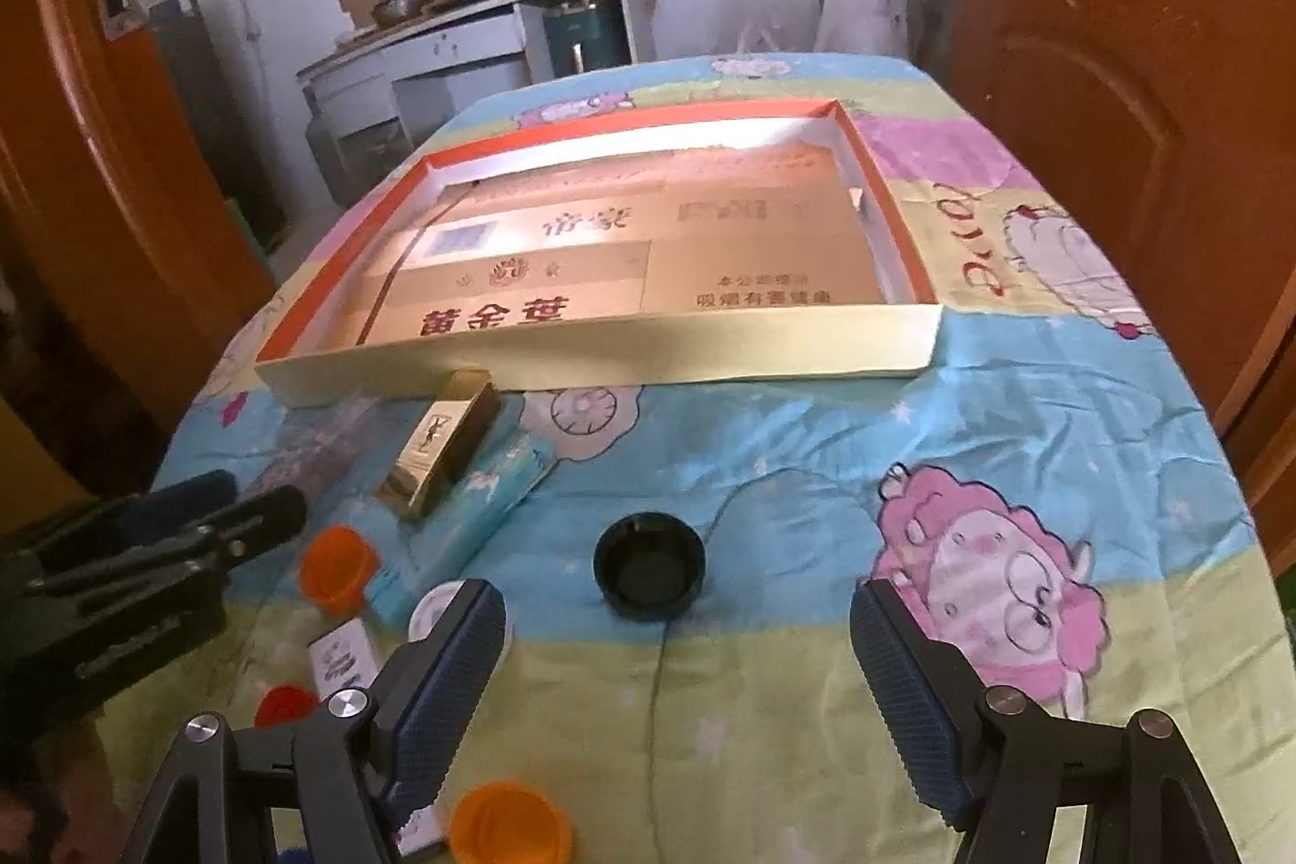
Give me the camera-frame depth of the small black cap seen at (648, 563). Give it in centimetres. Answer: 15.2 centimetres
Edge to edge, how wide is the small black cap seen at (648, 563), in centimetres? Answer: 3.0 centimetres
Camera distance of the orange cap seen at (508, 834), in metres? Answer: 0.109 metres
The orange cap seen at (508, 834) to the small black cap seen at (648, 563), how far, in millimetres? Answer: 84 millimetres
